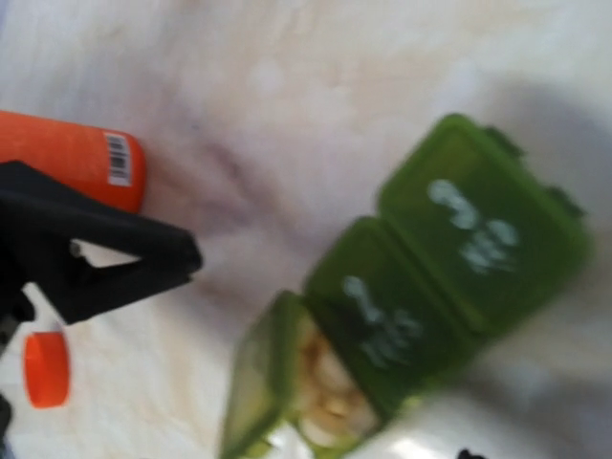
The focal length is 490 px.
The scene depth at point (361,250) is 10.9 cm.
Of point (194,425) and point (552,24), the shallower in depth is point (552,24).
The depth of point (375,65) is 14.1 cm.
As the crow flies, point (63,261) to point (364,302) is 11.9 cm.
